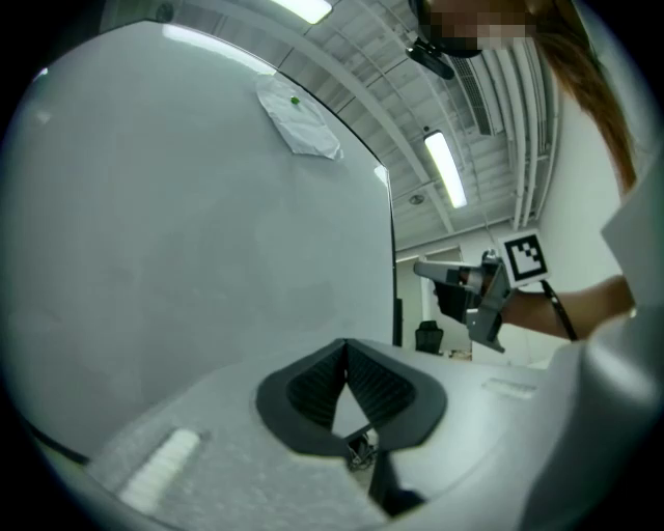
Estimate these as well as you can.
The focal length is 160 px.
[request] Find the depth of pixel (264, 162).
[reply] Maybe 20.2 cm.
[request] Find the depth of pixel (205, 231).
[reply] Maybe 13.9 cm.
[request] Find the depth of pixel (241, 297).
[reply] Maybe 15.6 cm.
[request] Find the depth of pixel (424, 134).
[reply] Maybe 113.7 cm.
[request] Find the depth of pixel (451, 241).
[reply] Maybe 254.2 cm.
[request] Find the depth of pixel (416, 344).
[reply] Maybe 212.4 cm.
